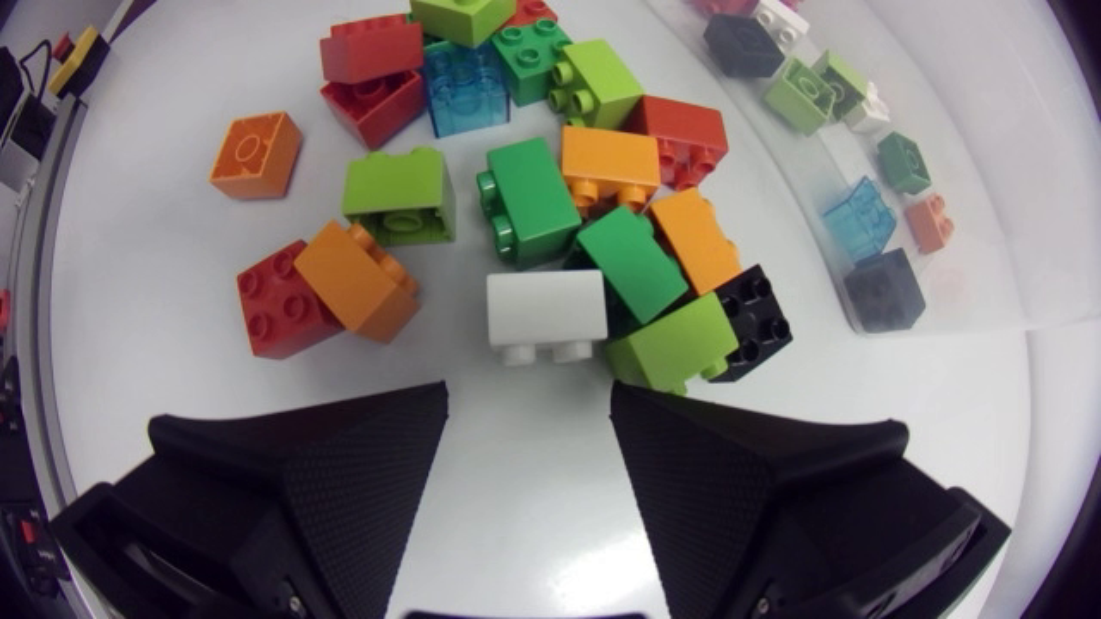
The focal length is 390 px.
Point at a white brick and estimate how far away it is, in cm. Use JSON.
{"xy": [549, 313], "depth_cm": 10.3}
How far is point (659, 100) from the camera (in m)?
0.122
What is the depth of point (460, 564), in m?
0.112
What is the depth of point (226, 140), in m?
0.119
